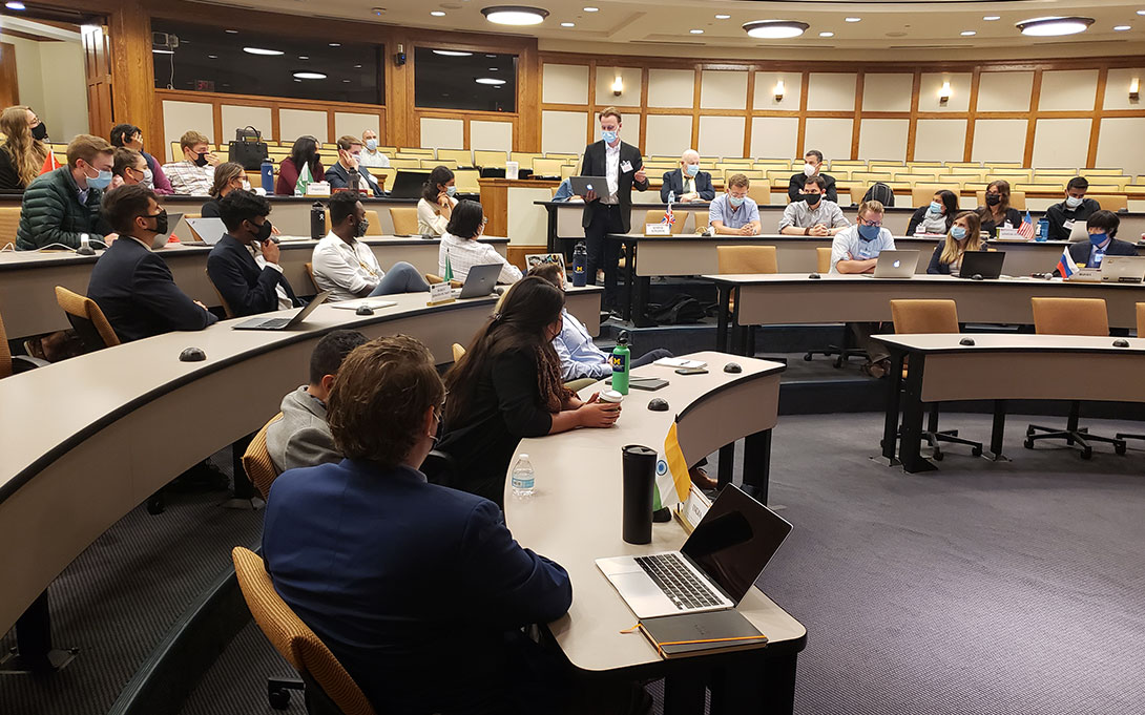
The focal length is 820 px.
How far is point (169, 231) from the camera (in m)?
4.473
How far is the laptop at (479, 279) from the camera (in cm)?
443.0
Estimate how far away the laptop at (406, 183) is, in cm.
754.7
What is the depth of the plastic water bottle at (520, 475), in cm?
197.9
